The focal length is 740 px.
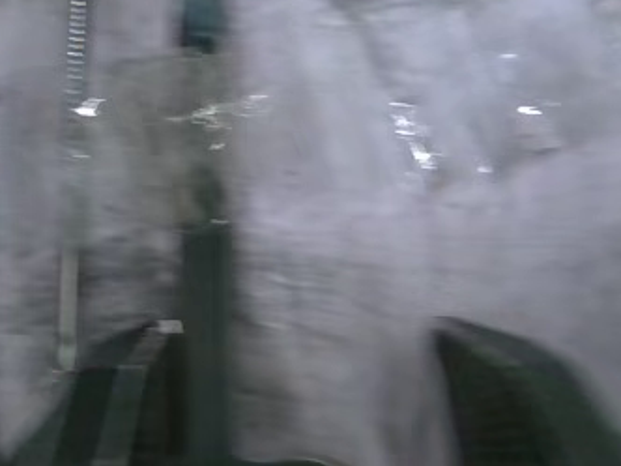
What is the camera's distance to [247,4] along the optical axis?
0.130 m

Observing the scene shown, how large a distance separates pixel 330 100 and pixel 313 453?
56 mm

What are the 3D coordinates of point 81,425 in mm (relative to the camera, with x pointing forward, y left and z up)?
(69, 22, -19)

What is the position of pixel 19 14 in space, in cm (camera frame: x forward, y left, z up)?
(12.9, 5.1, 3.9)

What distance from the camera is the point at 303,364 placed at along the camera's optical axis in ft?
0.344

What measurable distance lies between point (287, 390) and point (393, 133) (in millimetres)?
44

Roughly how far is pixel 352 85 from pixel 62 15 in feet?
0.171

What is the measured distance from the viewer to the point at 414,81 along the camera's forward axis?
0.408 ft

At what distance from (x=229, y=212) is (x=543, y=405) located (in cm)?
5.6

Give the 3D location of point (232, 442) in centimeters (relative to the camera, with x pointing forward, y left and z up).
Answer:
(9.9, 1.1, -2.9)

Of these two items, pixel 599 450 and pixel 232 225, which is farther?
pixel 232 225

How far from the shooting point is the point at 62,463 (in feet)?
0.211

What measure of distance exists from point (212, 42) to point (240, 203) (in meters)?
0.030

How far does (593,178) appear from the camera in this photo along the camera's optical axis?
11.7cm

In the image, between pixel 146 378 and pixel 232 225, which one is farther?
pixel 232 225

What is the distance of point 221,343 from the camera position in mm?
105

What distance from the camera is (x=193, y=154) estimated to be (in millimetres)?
117

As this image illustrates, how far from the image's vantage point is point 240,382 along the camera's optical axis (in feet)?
0.338

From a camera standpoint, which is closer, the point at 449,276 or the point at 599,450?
the point at 599,450

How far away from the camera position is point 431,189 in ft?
0.378

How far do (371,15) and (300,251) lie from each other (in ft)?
0.151
